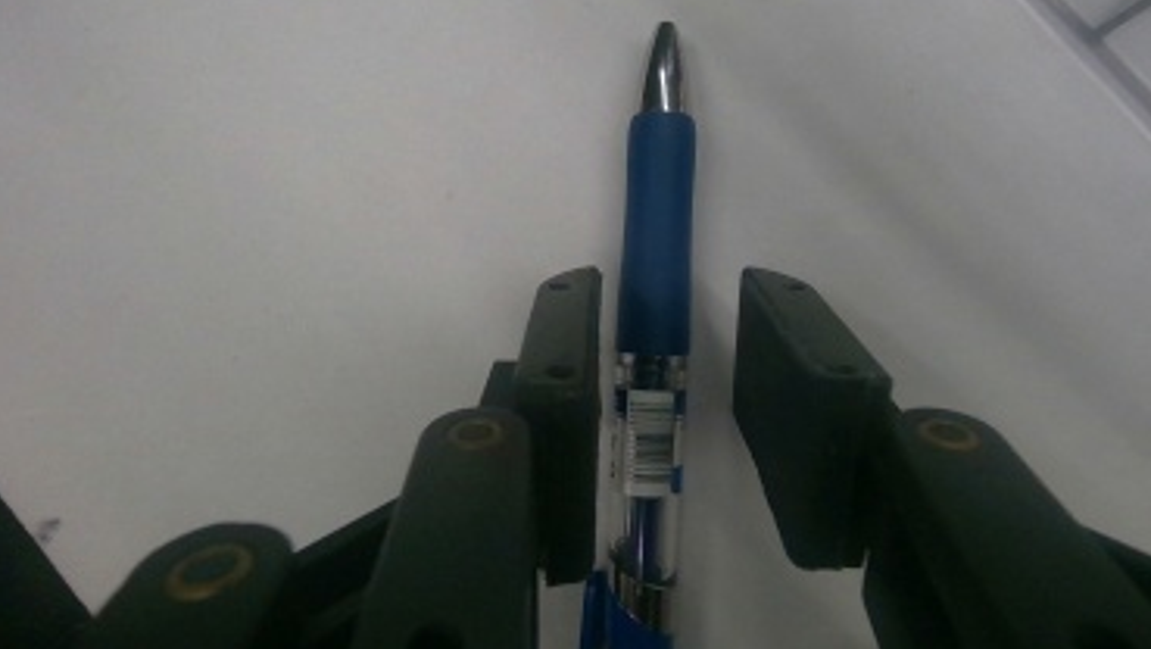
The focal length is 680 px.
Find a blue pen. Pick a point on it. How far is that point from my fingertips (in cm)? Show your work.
Where the fingertips would meet: at (648, 320), depth ≈ 11.2 cm
Blue pen: at (631, 606), depth ≈ 10.4 cm
Ahead = object depth − fingertip depth = 10.4 − 11.2 = -0.8 cm
Right of the fingertips ≈ -0.3 cm
Down from the fingertips ≈ 4.4 cm
Total distance = √(ahead² + right² + down²) = √((-0.8)² + (-0.3)² + 4.4²) = 4.5 cm
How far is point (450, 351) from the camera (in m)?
0.12
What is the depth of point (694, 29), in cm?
12.0
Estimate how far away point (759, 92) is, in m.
0.12
